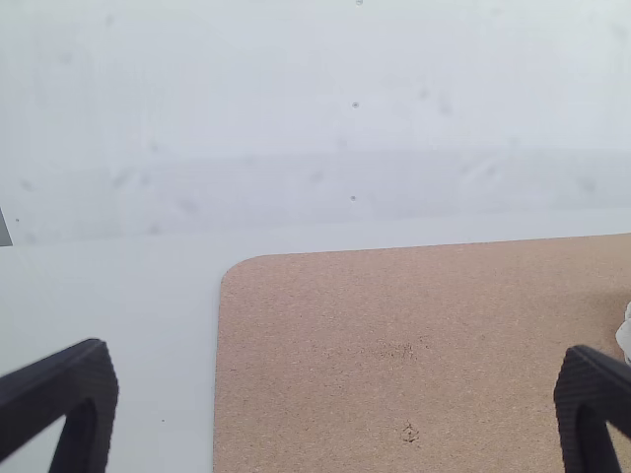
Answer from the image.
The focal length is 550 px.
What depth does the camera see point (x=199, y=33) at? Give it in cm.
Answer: 62.6 centimeters.
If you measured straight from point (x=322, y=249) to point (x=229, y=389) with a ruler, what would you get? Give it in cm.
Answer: 16.6 centimeters.
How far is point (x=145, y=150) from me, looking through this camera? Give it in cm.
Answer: 71.0 centimeters.
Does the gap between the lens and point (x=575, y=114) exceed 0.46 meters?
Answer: Yes.
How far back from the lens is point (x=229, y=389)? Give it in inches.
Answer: 13.5 inches.
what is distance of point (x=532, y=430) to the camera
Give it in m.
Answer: 0.314 meters.
